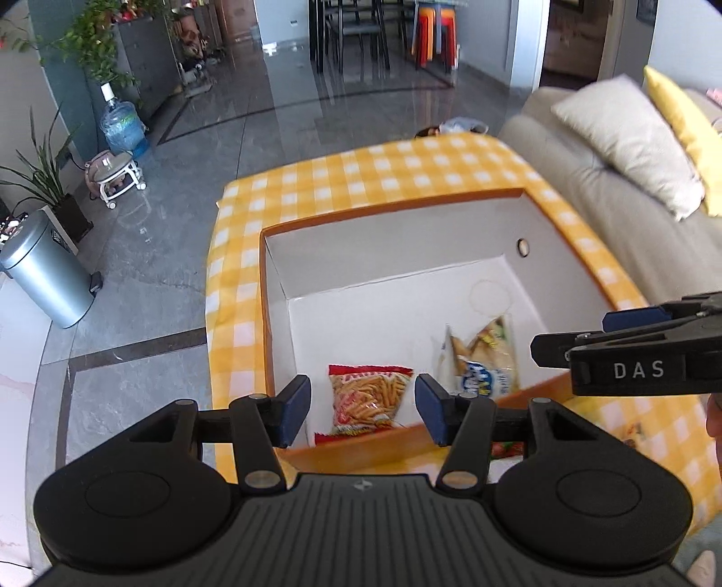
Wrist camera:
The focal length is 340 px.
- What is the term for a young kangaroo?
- A joey
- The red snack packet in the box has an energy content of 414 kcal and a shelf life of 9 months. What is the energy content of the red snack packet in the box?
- The energy content of the red snack packet is 414 kcal.
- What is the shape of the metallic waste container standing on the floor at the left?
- Cylindrical
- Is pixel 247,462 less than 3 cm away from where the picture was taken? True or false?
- false
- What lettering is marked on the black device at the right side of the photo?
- The black device is marked with the letters "DAS".
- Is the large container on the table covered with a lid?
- No, it is open.
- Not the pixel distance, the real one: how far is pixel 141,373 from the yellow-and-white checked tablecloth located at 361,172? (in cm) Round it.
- ~78 cm
